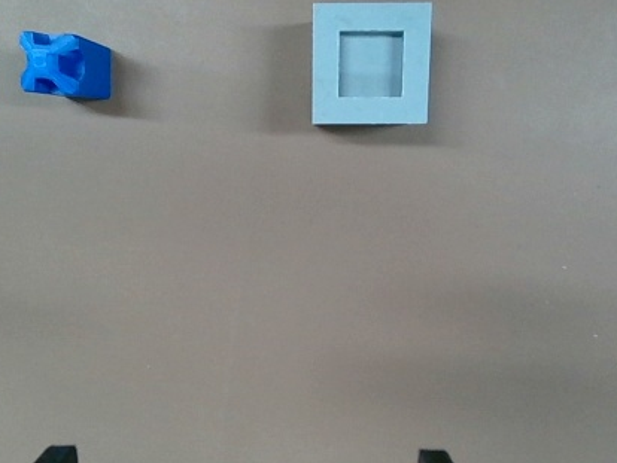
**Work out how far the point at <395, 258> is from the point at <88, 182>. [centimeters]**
30.0 centimeters

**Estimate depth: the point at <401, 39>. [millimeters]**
452 millimeters

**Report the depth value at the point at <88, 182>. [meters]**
0.538 meters

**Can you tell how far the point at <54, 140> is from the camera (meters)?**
0.531 meters

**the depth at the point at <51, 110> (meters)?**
0.526 meters

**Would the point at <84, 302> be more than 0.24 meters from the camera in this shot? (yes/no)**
yes

